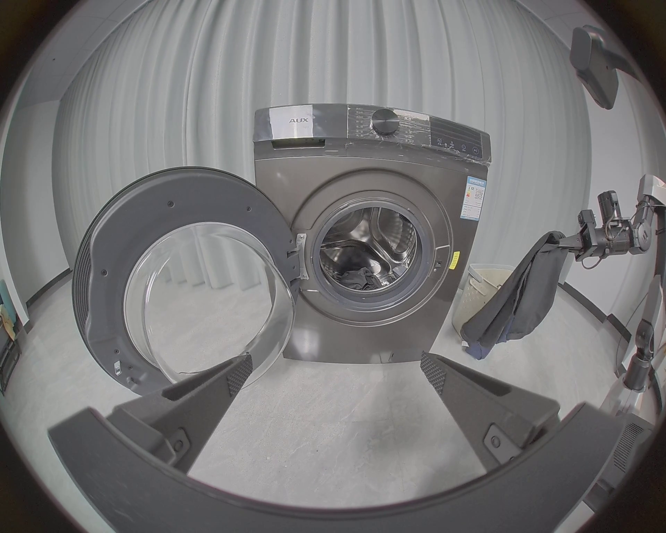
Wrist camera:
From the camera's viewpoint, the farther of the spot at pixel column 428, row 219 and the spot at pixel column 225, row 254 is the spot at pixel column 225, row 254.
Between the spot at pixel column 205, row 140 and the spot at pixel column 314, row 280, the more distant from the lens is the spot at pixel column 205, row 140.
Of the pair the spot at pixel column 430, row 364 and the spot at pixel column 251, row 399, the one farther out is the spot at pixel column 251, row 399.
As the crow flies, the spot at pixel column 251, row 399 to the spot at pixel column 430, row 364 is 0.690 metres.
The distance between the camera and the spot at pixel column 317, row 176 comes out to 0.380 metres.
